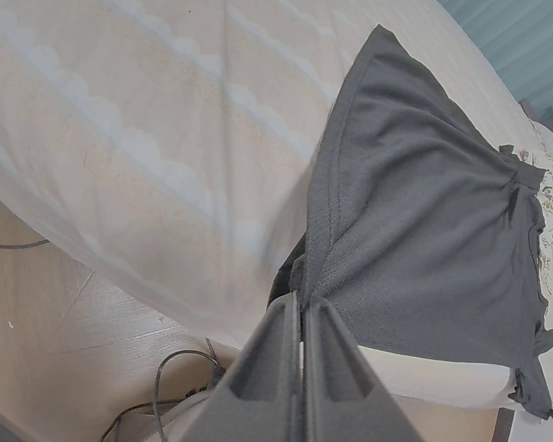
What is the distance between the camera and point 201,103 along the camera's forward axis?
0.146 m

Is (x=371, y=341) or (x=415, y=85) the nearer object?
(x=371, y=341)

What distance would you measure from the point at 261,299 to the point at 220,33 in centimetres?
19.3

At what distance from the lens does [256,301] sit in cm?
15.3

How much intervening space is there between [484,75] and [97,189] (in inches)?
43.32

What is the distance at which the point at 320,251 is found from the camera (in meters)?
0.148

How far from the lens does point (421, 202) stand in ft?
0.688

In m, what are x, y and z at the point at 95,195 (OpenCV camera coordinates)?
(-0.098, -0.010, 0.124)

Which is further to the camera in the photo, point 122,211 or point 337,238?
point 337,238

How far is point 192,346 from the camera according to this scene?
495mm

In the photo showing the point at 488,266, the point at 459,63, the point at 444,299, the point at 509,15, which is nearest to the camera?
the point at 444,299

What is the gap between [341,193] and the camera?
173 mm

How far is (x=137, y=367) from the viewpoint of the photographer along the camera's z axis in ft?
1.447

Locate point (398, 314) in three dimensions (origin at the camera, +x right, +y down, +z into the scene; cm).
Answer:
(8.7, 7.2, 17.5)

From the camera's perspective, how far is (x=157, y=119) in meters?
0.133

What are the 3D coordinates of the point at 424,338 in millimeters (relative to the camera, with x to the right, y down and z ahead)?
(117, 101, 185)

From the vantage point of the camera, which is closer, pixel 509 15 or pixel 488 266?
pixel 488 266

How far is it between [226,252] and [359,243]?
85 millimetres

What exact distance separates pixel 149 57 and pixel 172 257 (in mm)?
125

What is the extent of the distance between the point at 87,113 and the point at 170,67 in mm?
60

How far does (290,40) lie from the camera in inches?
7.83

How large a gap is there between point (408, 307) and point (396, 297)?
0.055 ft

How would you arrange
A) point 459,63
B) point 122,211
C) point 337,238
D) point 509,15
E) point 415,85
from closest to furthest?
point 122,211, point 337,238, point 415,85, point 459,63, point 509,15
